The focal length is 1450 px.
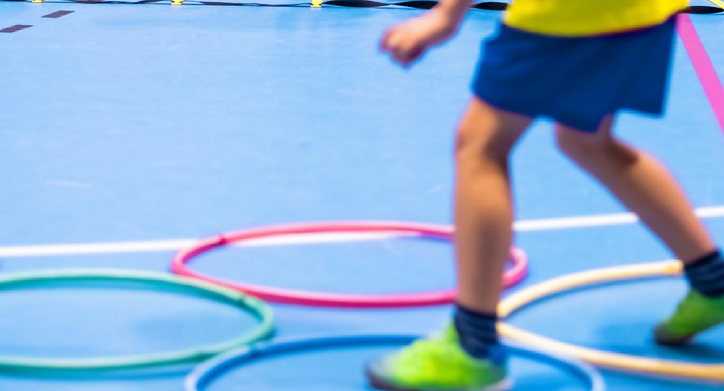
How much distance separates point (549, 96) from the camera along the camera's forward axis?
3.43m

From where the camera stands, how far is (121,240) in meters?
4.80

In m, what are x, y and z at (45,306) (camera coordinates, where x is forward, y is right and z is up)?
(4.29, -0.91, -0.32)

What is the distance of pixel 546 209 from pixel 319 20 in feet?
10.8

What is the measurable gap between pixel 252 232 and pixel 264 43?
2.96 m

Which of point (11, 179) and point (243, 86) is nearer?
point (11, 179)

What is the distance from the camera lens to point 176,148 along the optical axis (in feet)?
19.0

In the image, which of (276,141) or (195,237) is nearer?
(195,237)

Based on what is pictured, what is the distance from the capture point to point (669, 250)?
14.4 ft

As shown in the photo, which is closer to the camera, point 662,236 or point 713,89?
point 662,236

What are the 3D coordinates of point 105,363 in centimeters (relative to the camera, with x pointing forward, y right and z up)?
(373, -65, -42)

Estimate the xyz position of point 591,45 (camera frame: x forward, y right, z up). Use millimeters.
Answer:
(3444, 548, 359)

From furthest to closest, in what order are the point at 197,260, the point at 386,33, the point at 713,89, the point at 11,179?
the point at 713,89 > the point at 11,179 > the point at 197,260 > the point at 386,33

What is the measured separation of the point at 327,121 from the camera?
20.1 ft

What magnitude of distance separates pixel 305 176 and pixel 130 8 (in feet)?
10.8

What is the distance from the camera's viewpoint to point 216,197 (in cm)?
522

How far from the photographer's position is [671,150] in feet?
18.7

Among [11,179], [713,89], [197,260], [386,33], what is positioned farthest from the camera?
[713,89]

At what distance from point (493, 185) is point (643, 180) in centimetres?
46

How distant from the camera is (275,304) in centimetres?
429

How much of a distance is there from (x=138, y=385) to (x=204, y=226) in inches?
49.2

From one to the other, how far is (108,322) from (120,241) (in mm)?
670

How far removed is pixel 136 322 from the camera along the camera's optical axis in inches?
164
